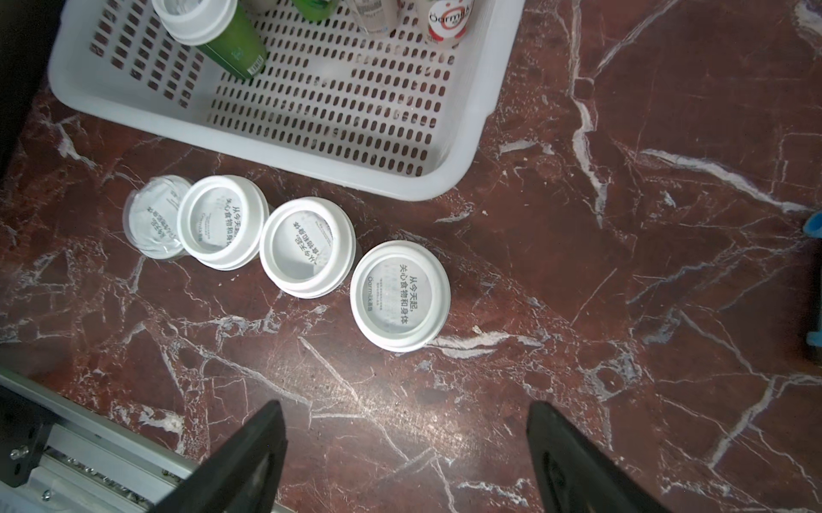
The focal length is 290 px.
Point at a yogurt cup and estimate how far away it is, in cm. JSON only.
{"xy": [400, 289], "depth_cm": 20.7}
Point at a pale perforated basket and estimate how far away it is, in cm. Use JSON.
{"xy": [366, 114], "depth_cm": 29.5}
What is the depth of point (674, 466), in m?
0.226
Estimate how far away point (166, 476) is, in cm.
29.1
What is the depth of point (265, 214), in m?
0.231
